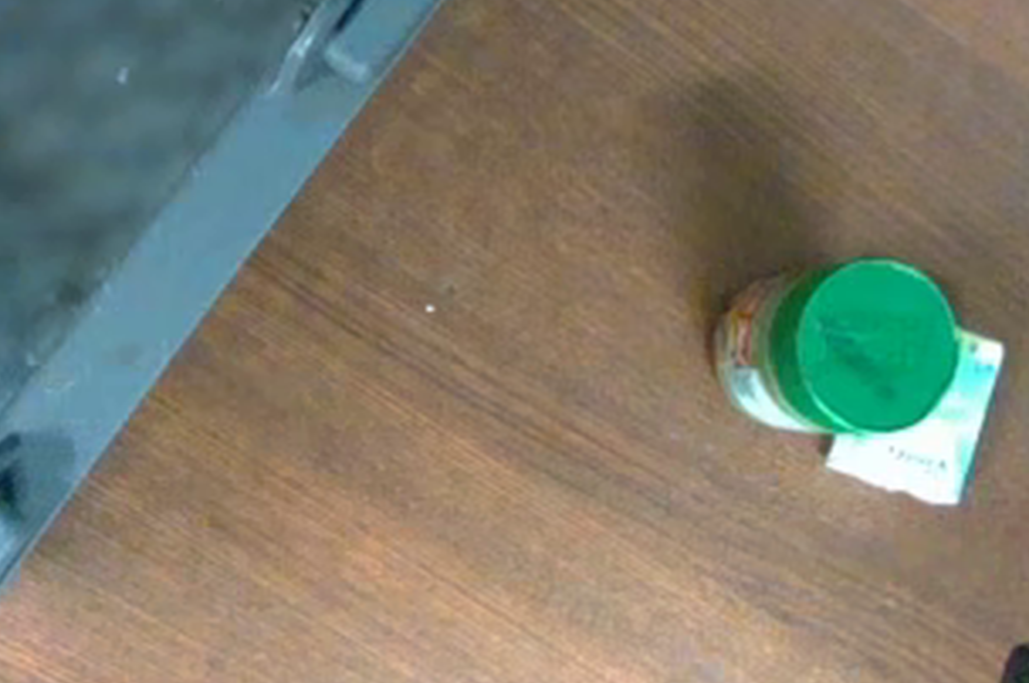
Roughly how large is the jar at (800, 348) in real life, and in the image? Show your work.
Physical size ≈ 9.5 cm
Edge pixels: (715, 348), (959, 348)
Apparent size = 959 - 715 = 244 px
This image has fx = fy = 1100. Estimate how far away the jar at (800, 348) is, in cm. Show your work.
Depth = focal length * physical size / apparent size = 1100 * 9.5 / 244 = 42.8 cm
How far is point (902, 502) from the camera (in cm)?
49.7
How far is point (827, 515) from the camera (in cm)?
49.1
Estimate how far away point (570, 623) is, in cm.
47.0
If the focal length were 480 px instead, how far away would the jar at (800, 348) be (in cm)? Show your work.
Depth = focal length * physical size / apparent size = 480 * 9.5 / 244 = 18.7 cm
